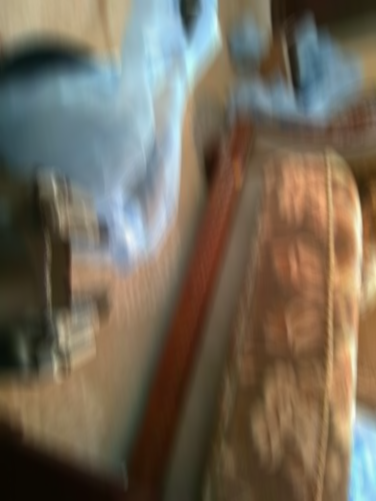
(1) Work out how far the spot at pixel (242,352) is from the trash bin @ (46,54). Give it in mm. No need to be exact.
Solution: 634
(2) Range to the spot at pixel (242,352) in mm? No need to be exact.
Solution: 637
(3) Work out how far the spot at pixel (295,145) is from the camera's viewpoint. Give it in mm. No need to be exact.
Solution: 932
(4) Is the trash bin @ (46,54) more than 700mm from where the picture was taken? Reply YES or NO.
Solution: NO
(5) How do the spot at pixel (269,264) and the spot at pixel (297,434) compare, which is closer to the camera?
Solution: spot at pixel (297,434)
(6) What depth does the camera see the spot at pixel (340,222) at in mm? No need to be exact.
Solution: 727
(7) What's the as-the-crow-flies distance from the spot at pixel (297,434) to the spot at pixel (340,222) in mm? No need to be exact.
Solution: 537
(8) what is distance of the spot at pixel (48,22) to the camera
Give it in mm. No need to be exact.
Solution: 570
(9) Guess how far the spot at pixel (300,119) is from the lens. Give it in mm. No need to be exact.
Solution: 1274
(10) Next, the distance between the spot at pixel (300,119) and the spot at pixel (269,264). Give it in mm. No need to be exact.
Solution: 935
